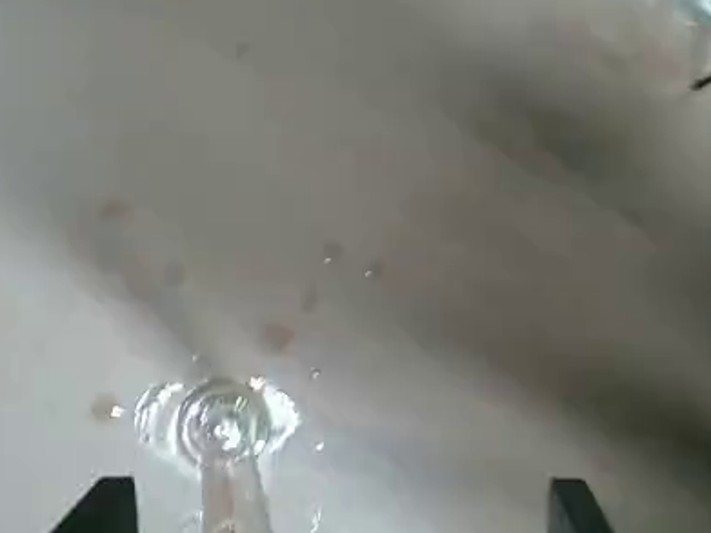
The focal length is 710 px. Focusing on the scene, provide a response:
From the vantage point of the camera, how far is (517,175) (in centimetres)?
50.1

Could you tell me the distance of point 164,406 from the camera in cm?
45.8

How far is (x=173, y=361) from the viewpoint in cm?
45.7

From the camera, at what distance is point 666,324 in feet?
1.758

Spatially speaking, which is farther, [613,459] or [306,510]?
[613,459]

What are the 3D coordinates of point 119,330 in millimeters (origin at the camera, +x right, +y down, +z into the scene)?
(-148, 40, 449)

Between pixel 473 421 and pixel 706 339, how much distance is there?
0.203 metres

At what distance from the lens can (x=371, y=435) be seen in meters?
0.489

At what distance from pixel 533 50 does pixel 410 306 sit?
0.204 metres

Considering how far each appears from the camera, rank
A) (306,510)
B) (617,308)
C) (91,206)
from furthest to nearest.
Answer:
(617,308) → (306,510) → (91,206)

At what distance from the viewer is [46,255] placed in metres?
0.436

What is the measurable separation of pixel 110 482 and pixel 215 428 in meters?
0.332

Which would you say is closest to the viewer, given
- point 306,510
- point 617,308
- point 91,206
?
point 91,206

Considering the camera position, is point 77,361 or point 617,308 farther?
point 617,308

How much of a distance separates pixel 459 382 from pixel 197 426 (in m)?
0.182

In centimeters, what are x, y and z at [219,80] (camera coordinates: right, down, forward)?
(-8.7, -11.8, 45.2)

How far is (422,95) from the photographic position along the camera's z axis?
48.2 centimetres

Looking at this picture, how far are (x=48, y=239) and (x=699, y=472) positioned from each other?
509 mm

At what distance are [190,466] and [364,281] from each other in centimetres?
16.6

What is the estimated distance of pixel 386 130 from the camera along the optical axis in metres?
0.478

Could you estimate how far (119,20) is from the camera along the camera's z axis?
43.7 cm

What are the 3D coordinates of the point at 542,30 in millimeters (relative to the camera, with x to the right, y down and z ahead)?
(135, -170, 499)

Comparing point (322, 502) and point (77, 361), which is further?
point (322, 502)
